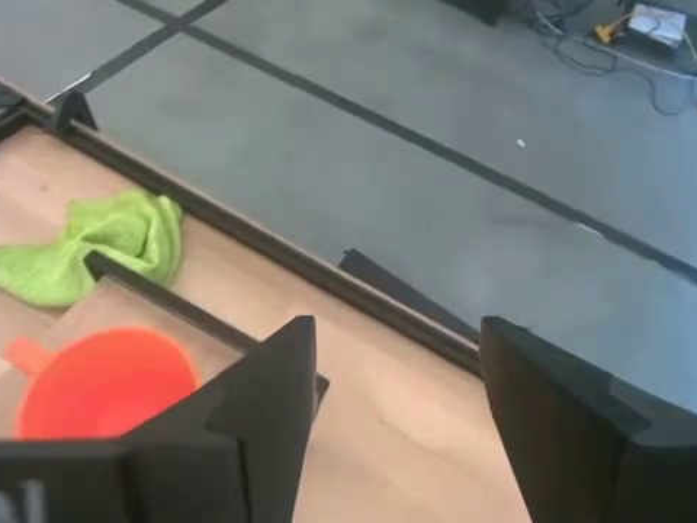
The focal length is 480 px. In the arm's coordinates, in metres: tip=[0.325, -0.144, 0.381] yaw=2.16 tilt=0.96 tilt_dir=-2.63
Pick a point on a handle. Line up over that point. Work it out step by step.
Handle: pixel (26, 355)
Spot straight below the gripper: (322, 522)
Offset right in the picture ≈ -0.180 m
Offset up in the picture ≈ 0.058 m
Picture right, in the arm's axes = (cos(yaw), sin(yaw)) = (cos(2.16), sin(2.16)) = (-0.556, 0.831)
Picture up, in the arm's axes = (-sin(yaw), cos(yaw)) = (-0.831, -0.556)
Move = offset right · picture right + offset up · picture up = -0.180 · (-0.556, 0.831) + 0.058 · (-0.831, -0.556) = (0.052, -0.182) m
Goal = tip + move = (0.325, -0.144) + (0.052, -0.182) = (0.377, -0.326) m
Length of the move = √(0.052² + (-0.182)²) = 0.189 m
Lined up before moving (within 0.02 m)? 0.189 ≥ 0.02, so no
